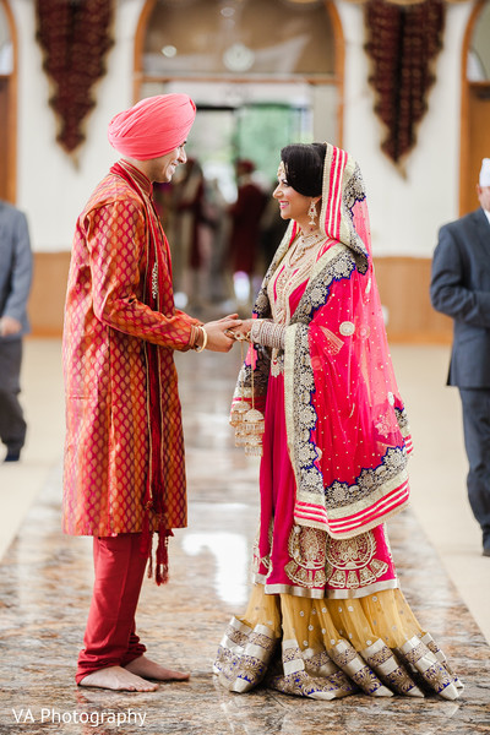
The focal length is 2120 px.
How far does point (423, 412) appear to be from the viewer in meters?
14.9

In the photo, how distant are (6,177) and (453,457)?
10.8 meters

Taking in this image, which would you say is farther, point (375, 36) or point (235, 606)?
point (375, 36)

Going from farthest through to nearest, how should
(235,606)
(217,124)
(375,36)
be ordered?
1. (217,124)
2. (375,36)
3. (235,606)

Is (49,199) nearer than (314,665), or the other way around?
(314,665)

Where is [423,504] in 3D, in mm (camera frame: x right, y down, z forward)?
(871, 668, 10377)

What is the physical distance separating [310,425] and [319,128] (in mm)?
16799

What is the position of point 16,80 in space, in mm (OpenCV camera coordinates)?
(-2332, -2932, 21677)

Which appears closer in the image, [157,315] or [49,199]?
[157,315]

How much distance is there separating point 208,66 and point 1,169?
8.05 ft

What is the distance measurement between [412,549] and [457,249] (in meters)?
1.30

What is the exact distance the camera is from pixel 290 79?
22.4 metres

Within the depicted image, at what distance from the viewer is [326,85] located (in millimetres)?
22186

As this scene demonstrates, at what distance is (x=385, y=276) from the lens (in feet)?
71.9

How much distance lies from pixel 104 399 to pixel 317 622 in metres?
0.86

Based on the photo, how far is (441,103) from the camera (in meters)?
21.9

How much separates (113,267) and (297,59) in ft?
56.6

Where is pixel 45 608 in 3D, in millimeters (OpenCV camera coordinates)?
(-680, 822, 7253)

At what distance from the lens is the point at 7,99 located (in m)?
22.0

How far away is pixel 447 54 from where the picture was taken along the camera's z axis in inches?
855

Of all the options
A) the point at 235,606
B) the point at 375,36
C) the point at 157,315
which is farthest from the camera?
the point at 375,36

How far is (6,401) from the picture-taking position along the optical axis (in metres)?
11.5

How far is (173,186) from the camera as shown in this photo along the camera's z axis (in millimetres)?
26122
